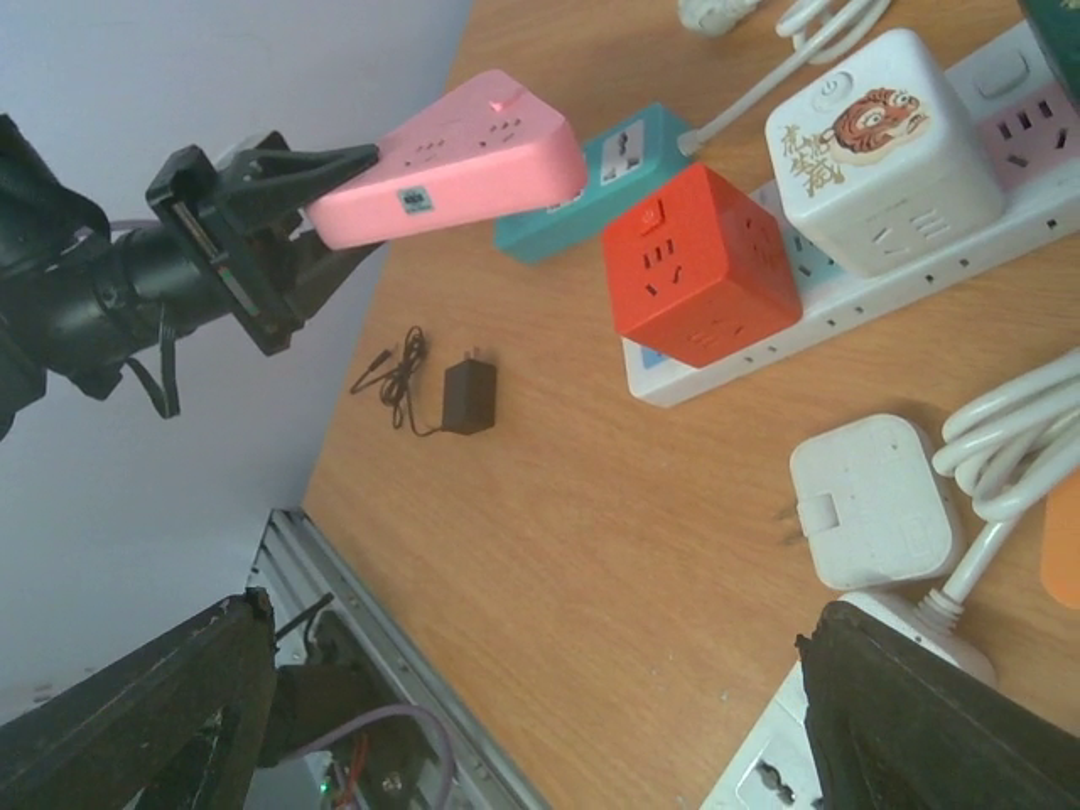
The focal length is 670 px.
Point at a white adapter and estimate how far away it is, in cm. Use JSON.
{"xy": [880, 522], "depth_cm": 25.6}
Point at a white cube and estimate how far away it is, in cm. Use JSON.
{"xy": [886, 178], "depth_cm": 21.2}
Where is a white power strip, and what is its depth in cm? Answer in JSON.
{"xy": [841, 302], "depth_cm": 27.7}
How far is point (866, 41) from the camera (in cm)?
32.8
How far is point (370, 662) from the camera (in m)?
0.527
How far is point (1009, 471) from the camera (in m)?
0.222
